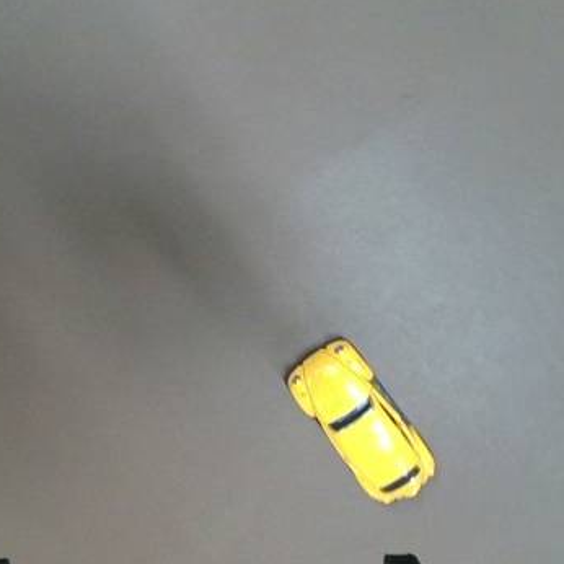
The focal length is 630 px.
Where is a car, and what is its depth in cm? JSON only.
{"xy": [333, 385], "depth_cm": 35.2}
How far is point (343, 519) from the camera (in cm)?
40.3
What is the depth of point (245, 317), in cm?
38.5
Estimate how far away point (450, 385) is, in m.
0.383
